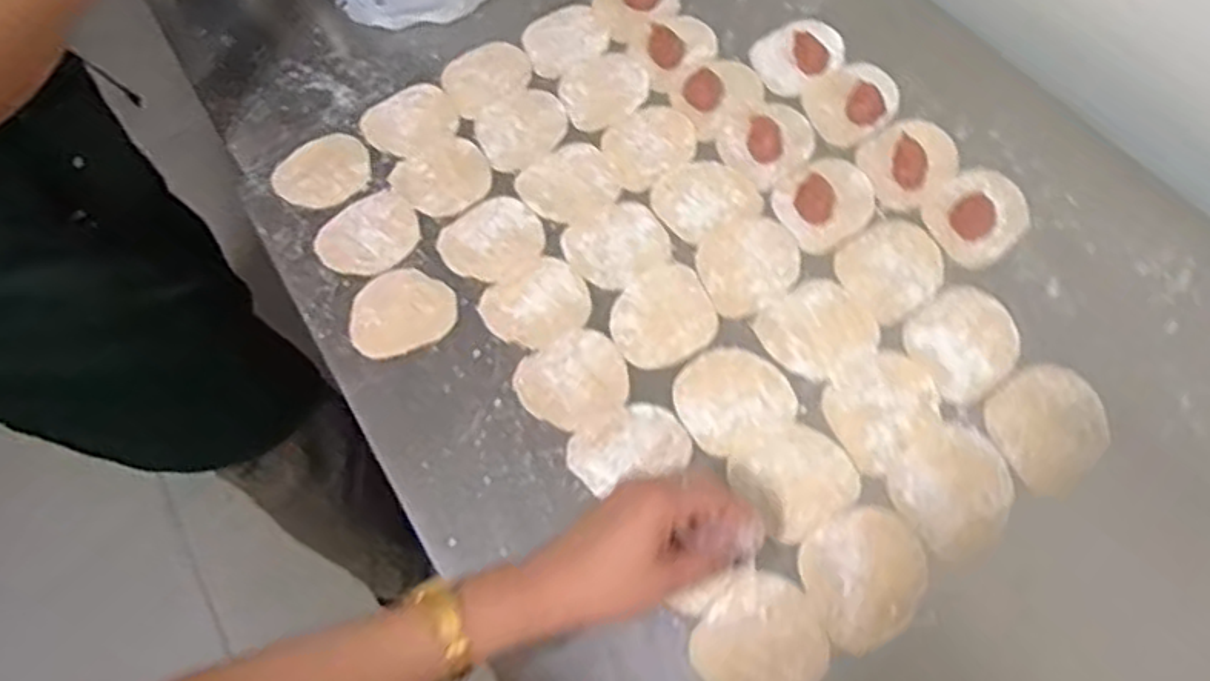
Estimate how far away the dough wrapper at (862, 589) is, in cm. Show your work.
Edge pixels: (837, 516), (898, 636)
Physical size ≈ 8.5 cm
Size in pixels = √((898 - 837)² + (636 - 516)²) = 135 px
Focal length ≈ 870 px
Depth = focal length · physical size / size in pixels = 870 · 8.5 / 135 = 54.8 cm
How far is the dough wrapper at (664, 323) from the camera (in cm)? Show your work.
Edge pixels: (616, 346), (707, 293)
Physical size ≈ 8.0 cm
Size in pixels = √((707 - 616)² + (346 - 293)²) = 105 px
Depth = focal length · physical size / size in pixels = 870 · 8.0 / 105 = 66.3 cm
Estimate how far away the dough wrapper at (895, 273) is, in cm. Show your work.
Edge pixels: (854, 298), (933, 239)
Physical size ≈ 7.6 cm
Size in pixels = √((933 - 854)² + (298 - 239)²) = 99 px
Depth = focal length · physical size / size in pixels = 870 · 7.6 / 99 = 66.8 cm
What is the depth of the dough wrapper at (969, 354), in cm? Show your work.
Edge pixels: (923, 306), (993, 392)
Physical size ≈ 8.1 cm
Size in pixels = √((993 - 923)² + (392 - 306)²) = 111 px
Depth = focal length · physical size / size in pixels = 870 · 8.1 / 111 = 63.5 cm
